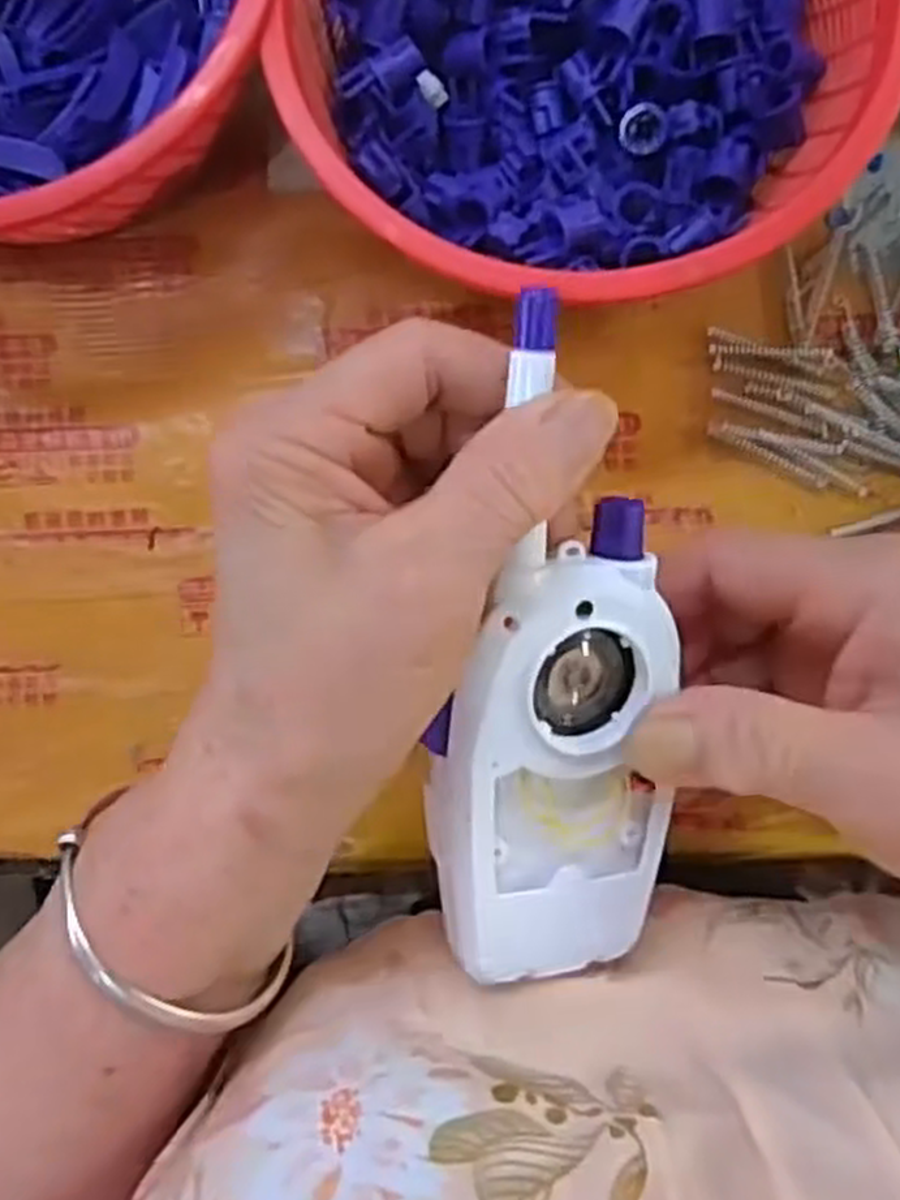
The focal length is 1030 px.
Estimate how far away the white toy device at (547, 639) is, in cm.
24.6
